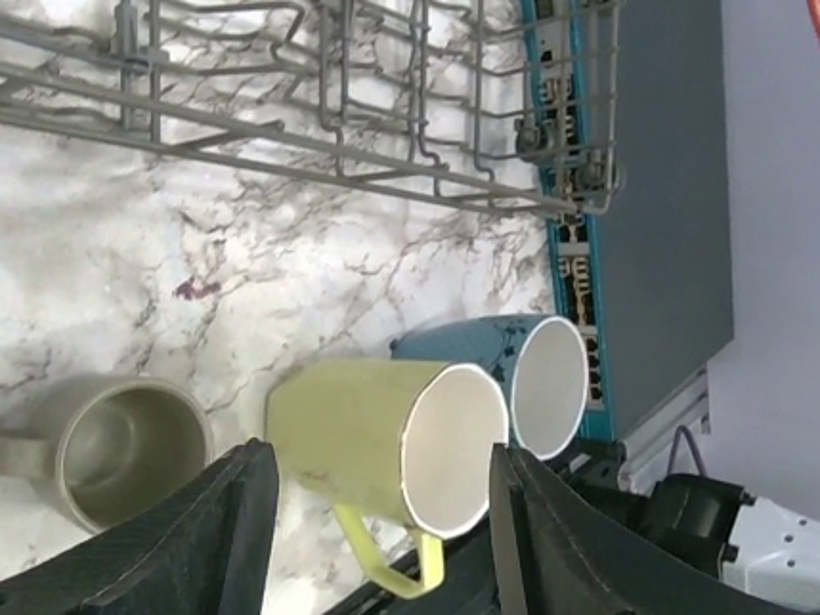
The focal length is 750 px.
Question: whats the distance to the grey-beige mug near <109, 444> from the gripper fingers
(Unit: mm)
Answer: ~226 millimetres

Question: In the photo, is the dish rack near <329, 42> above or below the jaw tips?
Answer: above

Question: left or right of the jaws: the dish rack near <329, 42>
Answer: left

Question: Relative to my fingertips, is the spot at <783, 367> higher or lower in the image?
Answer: higher

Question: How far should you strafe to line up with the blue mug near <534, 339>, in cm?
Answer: right: 7.7 centimetres

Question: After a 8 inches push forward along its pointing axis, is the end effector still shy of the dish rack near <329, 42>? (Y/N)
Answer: Y

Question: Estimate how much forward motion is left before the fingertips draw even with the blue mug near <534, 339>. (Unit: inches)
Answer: ~8.5 inches

